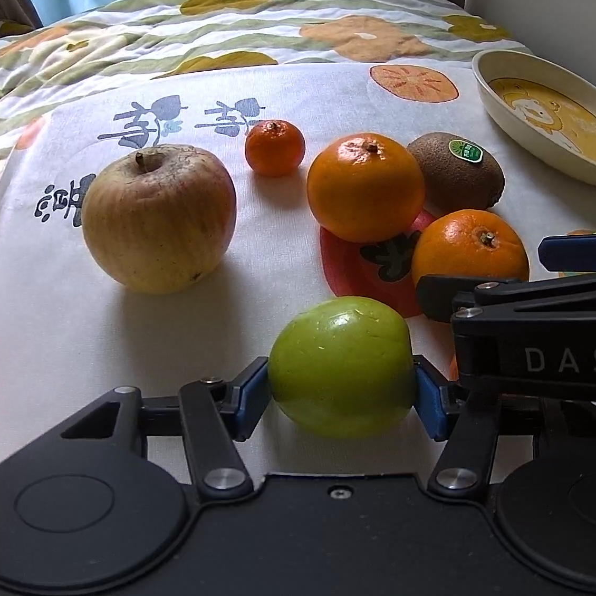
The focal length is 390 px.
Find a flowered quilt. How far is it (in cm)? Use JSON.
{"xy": [152, 35], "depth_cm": 75.5}
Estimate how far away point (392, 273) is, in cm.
20.6
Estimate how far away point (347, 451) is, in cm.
15.3
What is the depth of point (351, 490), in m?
0.061
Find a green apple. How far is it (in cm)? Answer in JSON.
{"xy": [340, 363], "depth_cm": 12.0}
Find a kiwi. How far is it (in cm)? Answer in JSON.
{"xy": [457, 182], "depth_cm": 21.2}
